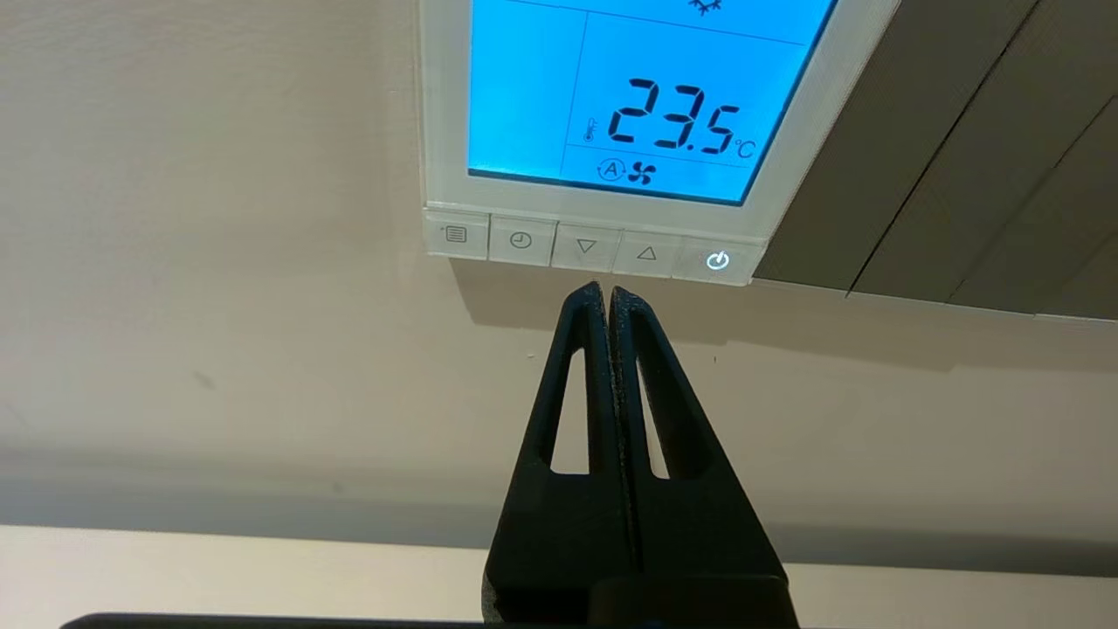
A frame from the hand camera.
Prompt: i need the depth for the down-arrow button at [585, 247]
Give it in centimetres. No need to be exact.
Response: 14cm.

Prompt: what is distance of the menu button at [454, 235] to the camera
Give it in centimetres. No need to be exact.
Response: 14cm.

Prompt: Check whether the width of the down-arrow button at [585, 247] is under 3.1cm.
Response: Yep.

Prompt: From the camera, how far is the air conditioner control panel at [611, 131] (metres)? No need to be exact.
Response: 0.12m.

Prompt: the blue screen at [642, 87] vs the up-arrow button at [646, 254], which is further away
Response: The up-arrow button.

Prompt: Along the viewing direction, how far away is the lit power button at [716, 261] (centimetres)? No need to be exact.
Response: 15cm.

